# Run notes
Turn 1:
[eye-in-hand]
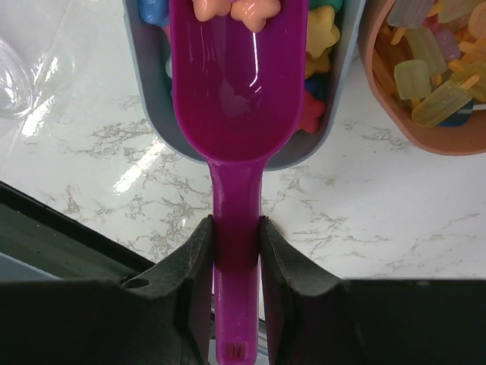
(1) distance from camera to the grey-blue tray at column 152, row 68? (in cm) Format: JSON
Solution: {"answer_cm": 15.0}
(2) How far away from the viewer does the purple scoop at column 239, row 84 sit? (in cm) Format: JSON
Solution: {"answer_cm": 12.2}
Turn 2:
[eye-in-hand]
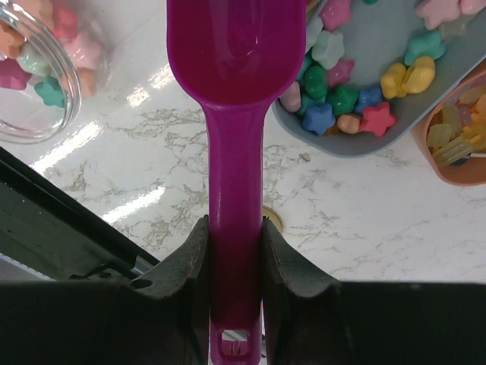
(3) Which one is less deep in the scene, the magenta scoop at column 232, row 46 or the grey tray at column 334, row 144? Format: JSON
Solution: {"answer": "magenta scoop"}
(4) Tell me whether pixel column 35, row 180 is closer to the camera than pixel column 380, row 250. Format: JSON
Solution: {"answer": true}
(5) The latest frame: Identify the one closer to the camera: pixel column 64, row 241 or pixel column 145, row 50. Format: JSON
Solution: {"answer": "pixel column 145, row 50"}
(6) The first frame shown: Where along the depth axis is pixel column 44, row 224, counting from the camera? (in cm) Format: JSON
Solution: {"answer_cm": 34.0}
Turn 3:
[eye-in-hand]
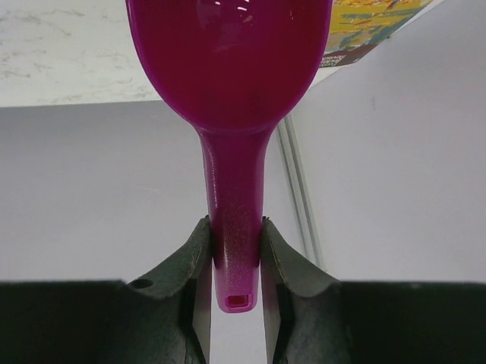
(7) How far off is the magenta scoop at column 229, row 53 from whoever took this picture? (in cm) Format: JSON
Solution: {"answer_cm": 8.7}
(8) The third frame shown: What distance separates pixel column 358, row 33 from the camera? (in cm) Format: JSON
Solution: {"answer_cm": 33.7}
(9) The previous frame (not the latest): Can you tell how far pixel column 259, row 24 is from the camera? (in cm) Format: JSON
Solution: {"answer_cm": 11.7}
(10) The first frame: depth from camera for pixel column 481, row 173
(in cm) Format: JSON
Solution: {"answer_cm": 21.5}
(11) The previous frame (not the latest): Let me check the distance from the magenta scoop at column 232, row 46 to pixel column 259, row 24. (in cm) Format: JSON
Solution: {"answer_cm": 1.4}
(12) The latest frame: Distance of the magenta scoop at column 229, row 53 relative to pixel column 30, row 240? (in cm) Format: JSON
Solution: {"answer_cm": 47.8}
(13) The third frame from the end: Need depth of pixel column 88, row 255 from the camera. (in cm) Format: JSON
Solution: {"answer_cm": 37.3}
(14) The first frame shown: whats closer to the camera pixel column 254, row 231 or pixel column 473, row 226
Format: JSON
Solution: {"answer": "pixel column 254, row 231"}
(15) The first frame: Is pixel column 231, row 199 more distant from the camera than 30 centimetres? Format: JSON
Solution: {"answer": false}
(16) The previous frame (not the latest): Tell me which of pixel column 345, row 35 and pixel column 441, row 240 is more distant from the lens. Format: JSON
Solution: {"answer": "pixel column 441, row 240"}
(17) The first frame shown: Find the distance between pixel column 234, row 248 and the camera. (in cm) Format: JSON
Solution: {"answer_cm": 13.3}
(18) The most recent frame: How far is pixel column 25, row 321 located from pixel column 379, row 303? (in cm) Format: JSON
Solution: {"answer_cm": 3.8}
